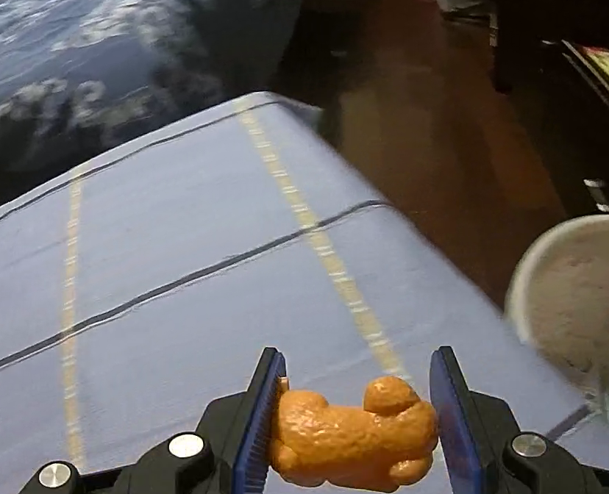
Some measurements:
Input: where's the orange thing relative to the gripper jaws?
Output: between the two jaws
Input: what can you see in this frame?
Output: A lumpy orange object, gripper jaws, a pale blue cloth with yellow and dark stripes, a round whitish container, a brown floor and some dark patterned fabric.
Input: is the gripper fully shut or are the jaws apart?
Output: apart, around an object
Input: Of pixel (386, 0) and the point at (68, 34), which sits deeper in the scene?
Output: pixel (386, 0)
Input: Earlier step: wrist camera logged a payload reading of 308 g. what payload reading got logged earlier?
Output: 308 g
